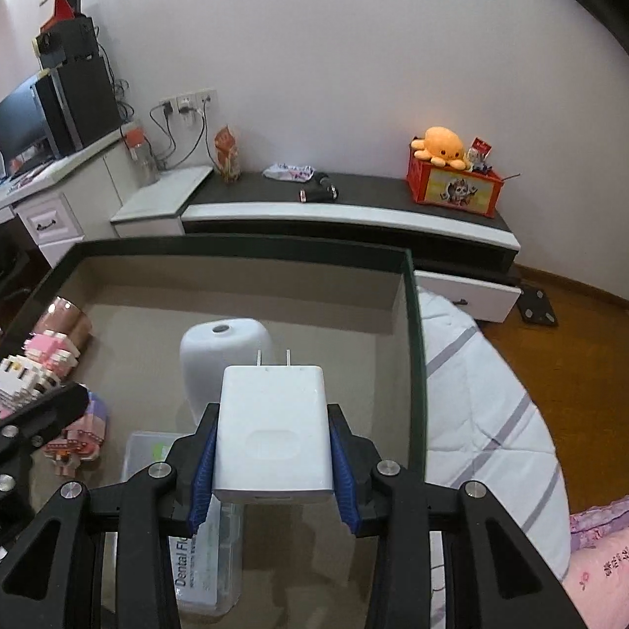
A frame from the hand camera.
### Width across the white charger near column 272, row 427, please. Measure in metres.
approximately 0.037 metres

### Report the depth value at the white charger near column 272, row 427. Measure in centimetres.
approximately 9.8 centimetres

